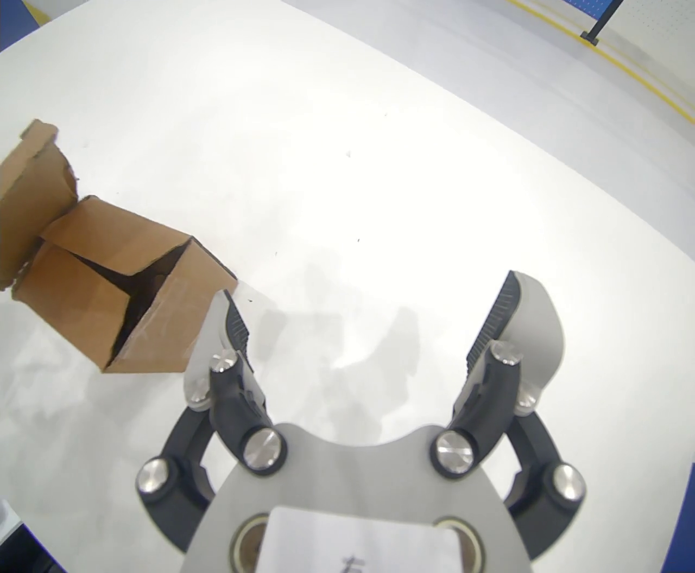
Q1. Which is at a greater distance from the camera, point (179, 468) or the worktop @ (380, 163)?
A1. Checking point (179, 468) against the worktop @ (380, 163), the farther from the camera turns out to be the worktop @ (380, 163).

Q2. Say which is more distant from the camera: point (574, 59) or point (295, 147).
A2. Of point (574, 59) and point (295, 147), the one farther from the camera is point (574, 59).

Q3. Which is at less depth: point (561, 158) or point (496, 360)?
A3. Comparing point (561, 158) and point (496, 360), the smaller distance from the camera belongs to point (496, 360).

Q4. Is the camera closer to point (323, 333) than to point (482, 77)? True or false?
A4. true

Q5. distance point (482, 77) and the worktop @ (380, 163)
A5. The straight-line distance between point (482, 77) and the worktop @ (380, 163) is 166.1 cm.

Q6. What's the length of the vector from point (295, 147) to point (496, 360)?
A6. Taking depth into account, point (295, 147) and point (496, 360) are 28.5 cm apart.

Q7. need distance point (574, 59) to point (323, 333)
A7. As the crow flies, point (574, 59) to point (323, 333) is 259.0 cm.

